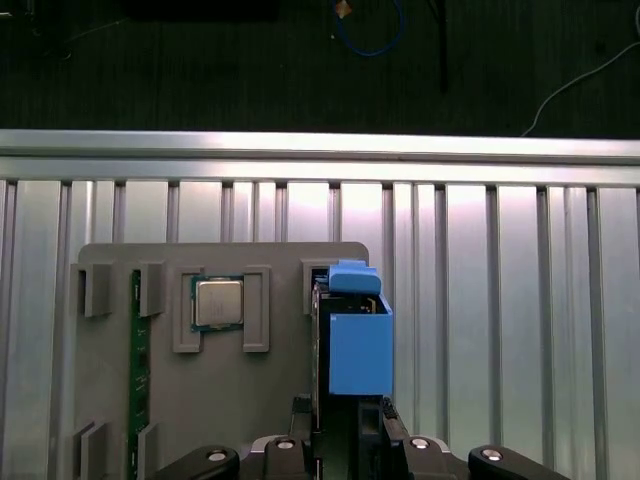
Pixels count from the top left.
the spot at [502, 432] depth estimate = 0.287 m
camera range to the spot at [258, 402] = 0.274 m
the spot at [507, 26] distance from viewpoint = 1.170 m
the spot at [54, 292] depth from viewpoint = 0.281 m
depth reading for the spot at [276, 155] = 0.297 m
